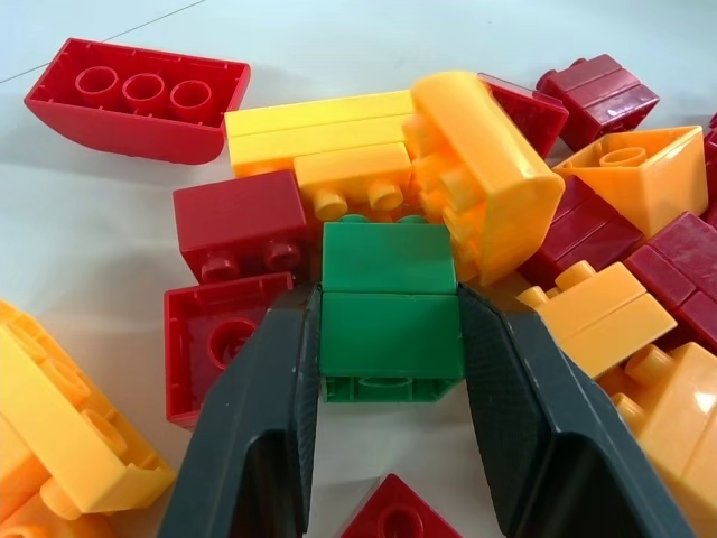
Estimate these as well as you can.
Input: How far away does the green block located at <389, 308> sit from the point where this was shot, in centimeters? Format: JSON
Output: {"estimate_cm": 9.3}
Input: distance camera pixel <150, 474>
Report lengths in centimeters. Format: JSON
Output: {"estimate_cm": 8.7}
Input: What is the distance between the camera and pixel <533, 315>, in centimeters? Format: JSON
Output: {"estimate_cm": 7.4}
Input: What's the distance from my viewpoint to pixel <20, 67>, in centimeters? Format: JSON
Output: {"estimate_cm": 16.8}
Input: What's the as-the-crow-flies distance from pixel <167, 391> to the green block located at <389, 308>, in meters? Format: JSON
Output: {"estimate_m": 0.051}
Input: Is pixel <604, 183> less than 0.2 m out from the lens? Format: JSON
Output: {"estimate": true}
